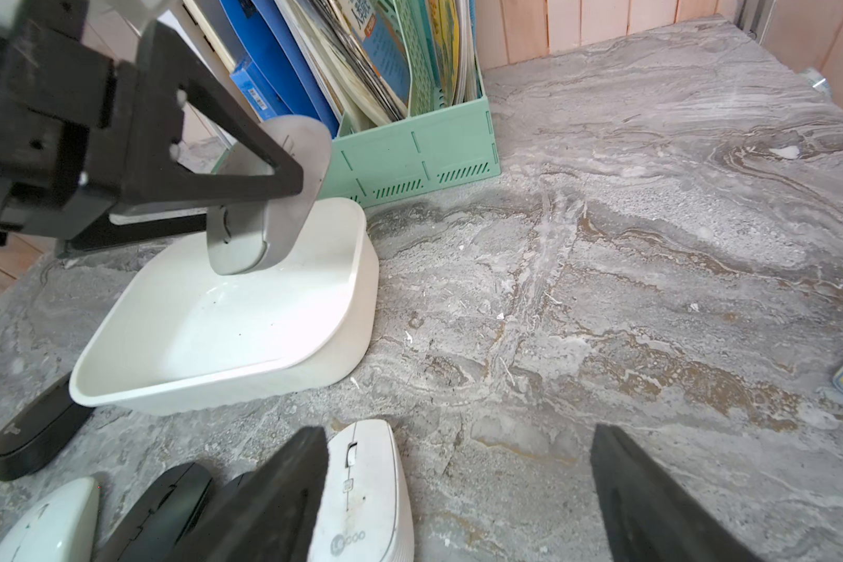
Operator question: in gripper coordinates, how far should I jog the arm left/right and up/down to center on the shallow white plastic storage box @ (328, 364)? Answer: left 0.107 m / down 0.106 m
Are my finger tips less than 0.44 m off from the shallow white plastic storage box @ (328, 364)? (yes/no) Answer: yes
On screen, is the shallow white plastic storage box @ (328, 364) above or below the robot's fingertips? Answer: above
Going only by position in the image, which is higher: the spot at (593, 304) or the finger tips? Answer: the spot at (593, 304)
